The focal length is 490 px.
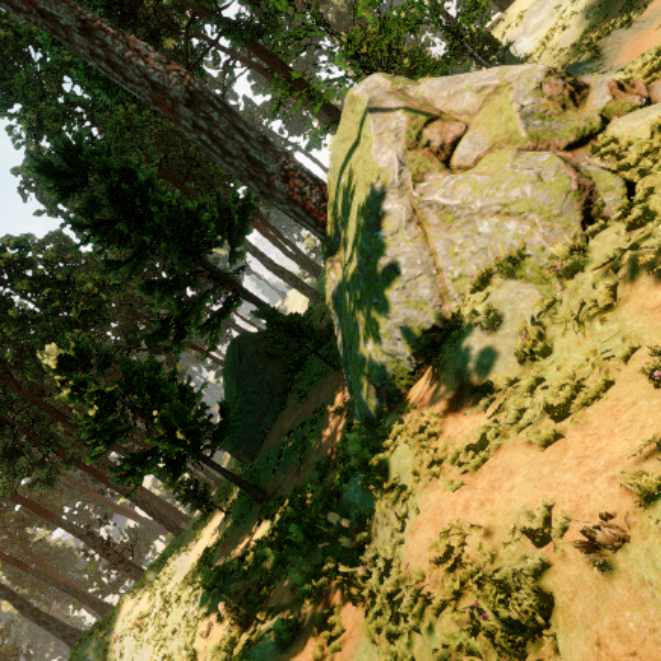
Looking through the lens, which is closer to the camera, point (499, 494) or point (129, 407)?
point (499, 494)

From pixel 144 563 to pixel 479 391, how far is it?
76.6 m

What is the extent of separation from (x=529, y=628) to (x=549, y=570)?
529 mm

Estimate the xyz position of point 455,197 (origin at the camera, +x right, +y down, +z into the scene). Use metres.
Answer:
(2.13, -2.29, 8.89)

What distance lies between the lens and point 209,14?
924 inches

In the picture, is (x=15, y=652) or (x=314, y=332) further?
(x=15, y=652)

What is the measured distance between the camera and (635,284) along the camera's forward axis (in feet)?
19.4

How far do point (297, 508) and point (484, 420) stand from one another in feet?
25.3

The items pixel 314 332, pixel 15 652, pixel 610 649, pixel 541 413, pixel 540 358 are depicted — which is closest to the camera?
pixel 610 649

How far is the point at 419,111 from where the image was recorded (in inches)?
414

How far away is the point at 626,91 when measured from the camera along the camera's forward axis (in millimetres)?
8948

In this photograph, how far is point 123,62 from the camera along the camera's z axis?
1401 cm

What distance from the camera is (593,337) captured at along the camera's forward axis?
6077 millimetres

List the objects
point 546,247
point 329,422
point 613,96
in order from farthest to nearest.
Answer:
point 329,422 > point 613,96 > point 546,247

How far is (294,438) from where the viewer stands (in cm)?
1668

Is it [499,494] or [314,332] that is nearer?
[499,494]

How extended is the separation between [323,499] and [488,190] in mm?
7762

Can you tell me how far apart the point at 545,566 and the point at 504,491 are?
1078 millimetres

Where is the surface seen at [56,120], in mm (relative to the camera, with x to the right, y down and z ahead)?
(-22386, -17033, 38385)

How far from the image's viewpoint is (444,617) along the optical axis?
5.20 m

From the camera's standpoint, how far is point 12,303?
2658 centimetres

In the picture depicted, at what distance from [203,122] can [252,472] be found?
12.2 meters

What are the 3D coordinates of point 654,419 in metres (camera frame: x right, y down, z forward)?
(2.83, 0.80, 4.57)
